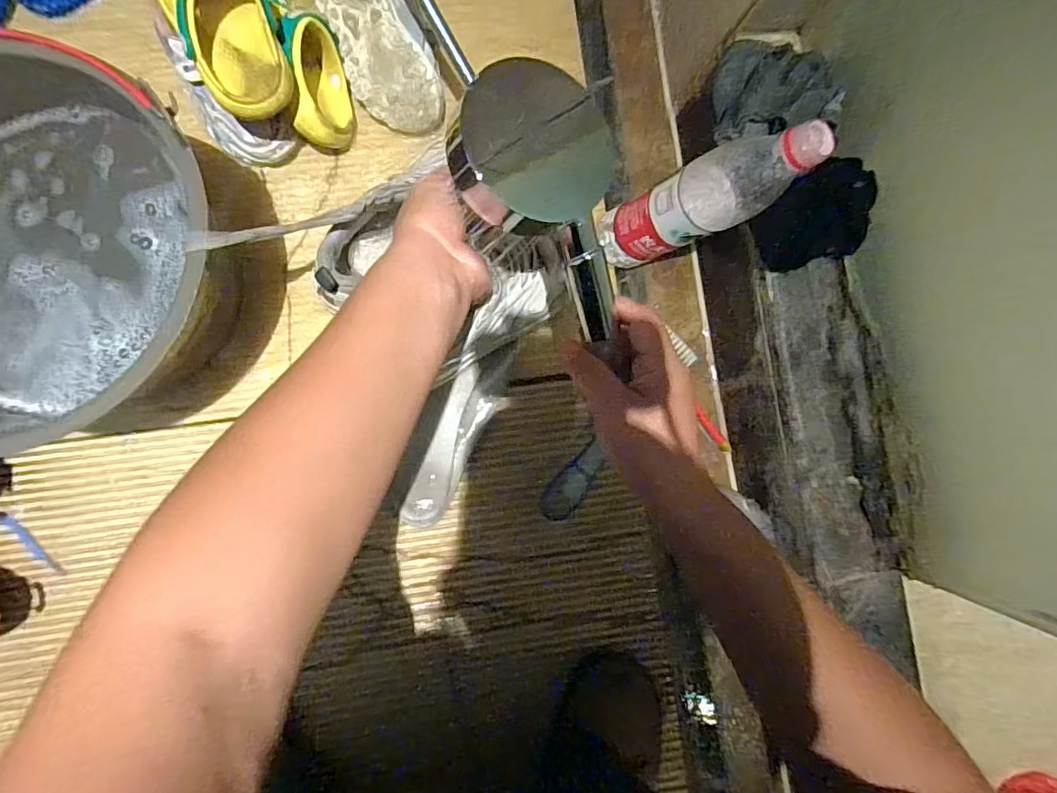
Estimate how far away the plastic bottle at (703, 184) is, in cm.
44.4
